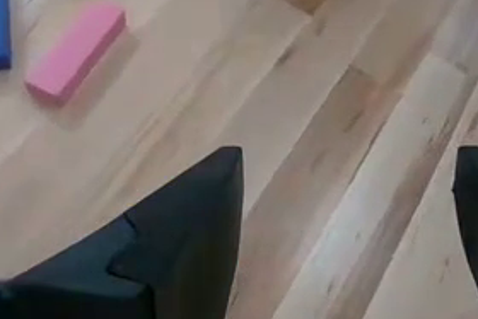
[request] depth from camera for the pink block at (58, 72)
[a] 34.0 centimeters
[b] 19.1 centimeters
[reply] [a] 34.0 centimeters
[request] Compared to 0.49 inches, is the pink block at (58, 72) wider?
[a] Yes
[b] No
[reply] [a] Yes
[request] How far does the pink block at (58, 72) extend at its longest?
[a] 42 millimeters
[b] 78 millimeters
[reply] [b] 78 millimeters
